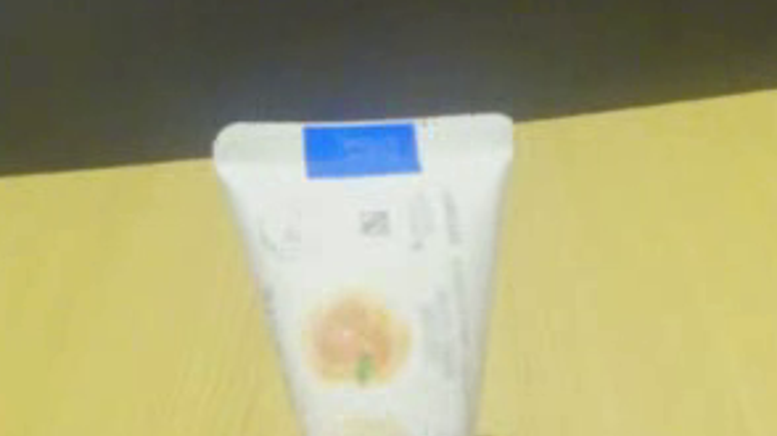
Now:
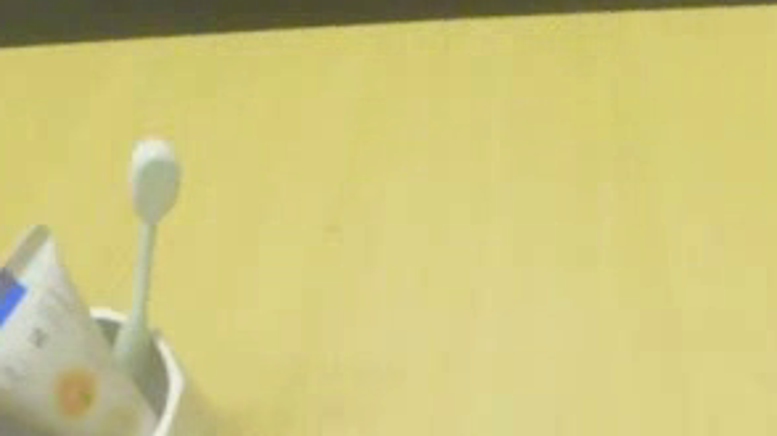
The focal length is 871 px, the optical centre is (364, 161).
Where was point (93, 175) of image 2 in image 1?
[177, 324]
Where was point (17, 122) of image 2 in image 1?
[44, 260]
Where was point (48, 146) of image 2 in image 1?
[99, 289]
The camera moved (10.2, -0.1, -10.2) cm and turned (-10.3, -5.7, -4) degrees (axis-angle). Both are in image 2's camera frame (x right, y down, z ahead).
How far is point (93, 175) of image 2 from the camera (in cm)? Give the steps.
In image 1: (177, 324)
Lens distortion: too large to triangulate
Depth by eye ≈ 45.5 cm
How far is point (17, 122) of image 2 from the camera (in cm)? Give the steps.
In image 1: (44, 260)
Lens distortion: too large to triangulate
Depth by eye ≈ 51.2 cm
